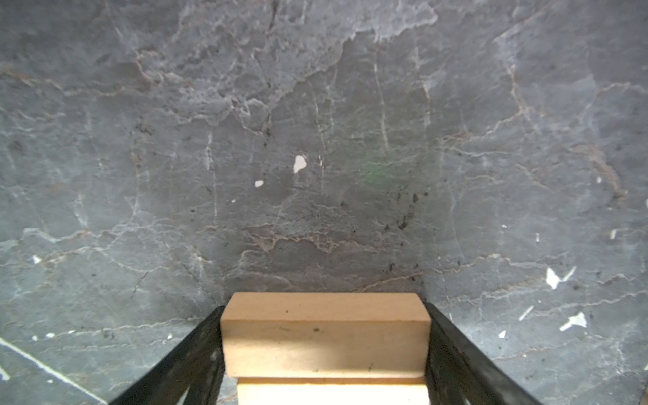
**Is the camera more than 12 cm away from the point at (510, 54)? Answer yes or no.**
no

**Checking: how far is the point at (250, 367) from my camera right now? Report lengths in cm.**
8.4 cm

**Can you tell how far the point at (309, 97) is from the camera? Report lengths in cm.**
7.7 cm

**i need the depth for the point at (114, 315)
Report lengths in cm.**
9.7 cm

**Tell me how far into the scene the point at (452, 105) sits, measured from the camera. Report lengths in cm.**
7.8 cm

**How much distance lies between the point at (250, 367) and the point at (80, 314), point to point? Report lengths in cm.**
7.8 cm

